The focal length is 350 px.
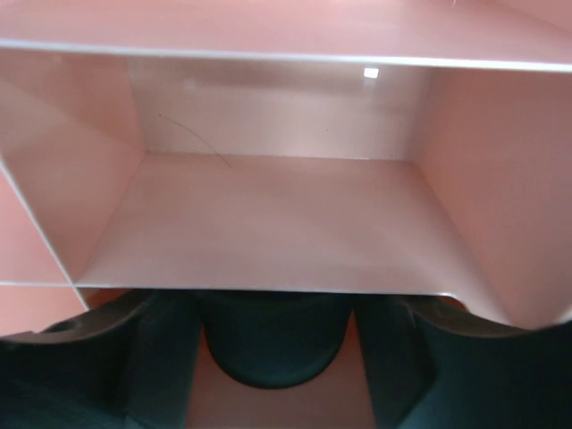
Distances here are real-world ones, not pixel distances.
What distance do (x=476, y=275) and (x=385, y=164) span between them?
0.057 metres

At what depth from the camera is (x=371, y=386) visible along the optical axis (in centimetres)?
11.4

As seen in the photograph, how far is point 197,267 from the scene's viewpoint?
3.79 inches

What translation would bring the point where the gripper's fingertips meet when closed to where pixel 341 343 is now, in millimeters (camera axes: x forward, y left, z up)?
(-11, -25, -32)

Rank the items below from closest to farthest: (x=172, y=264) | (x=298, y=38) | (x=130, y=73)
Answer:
(x=298, y=38) → (x=172, y=264) → (x=130, y=73)

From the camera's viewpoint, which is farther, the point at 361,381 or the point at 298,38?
the point at 361,381

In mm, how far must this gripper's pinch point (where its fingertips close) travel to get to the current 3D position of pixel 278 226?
42

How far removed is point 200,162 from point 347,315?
7.8 cm

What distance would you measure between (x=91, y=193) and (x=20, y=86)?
0.034 m

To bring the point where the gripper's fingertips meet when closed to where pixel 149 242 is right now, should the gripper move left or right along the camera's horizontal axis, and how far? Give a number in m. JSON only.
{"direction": "left", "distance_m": 0.037}

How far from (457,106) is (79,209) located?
11.5cm

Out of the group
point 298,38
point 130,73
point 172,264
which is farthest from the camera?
point 130,73

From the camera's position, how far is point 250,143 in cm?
13.6

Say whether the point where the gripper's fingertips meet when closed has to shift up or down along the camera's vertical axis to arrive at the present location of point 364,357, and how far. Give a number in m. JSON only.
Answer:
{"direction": "down", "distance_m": 0.032}

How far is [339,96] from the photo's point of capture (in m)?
0.125

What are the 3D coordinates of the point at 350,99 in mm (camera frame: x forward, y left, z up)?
(126, -23, 42)

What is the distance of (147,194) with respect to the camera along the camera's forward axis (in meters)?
0.119

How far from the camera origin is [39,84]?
7.3cm

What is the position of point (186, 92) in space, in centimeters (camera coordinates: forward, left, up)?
(12.2, 3.5, 4.3)

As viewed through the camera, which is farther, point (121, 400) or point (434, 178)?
point (434, 178)

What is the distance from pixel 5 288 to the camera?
14.6 centimetres

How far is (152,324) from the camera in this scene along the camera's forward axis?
86 millimetres

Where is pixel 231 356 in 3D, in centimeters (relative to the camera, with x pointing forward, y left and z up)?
(12.1, 1.9, -4.8)

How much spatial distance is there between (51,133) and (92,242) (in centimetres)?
3.2

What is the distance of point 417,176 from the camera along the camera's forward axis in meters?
0.134

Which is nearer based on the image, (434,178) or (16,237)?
(16,237)

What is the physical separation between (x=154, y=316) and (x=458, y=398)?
0.226 feet
